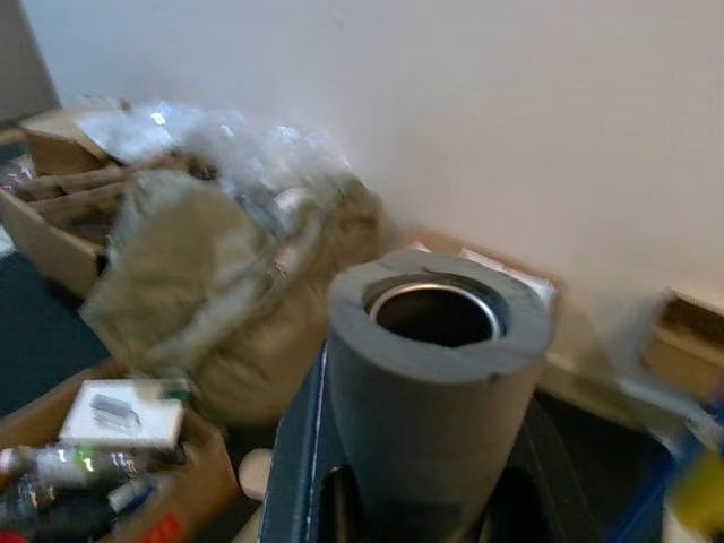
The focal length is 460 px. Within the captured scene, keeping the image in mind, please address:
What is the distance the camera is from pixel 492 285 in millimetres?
71

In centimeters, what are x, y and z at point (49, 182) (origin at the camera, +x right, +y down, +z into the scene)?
(-71.6, -18.7, 104.4)

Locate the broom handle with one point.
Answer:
[436, 341]

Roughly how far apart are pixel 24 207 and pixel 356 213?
2.721 feet

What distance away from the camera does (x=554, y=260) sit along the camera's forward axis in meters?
0.92

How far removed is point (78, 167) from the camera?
104.9 centimetres

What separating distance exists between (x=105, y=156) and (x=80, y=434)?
613 mm

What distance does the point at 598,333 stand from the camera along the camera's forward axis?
3.104 ft

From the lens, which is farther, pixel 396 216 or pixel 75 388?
pixel 396 216

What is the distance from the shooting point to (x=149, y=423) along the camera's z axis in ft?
2.58

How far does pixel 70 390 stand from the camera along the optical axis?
0.84 m

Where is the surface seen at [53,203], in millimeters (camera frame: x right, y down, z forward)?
(-709, -141, 1048)

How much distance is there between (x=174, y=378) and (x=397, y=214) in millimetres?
586

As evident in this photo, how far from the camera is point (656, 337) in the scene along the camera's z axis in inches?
29.75

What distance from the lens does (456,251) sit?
39.44 inches

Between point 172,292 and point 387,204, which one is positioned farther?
point 387,204

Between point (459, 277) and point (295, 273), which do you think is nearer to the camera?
point (459, 277)

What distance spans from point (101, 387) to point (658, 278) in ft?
3.42
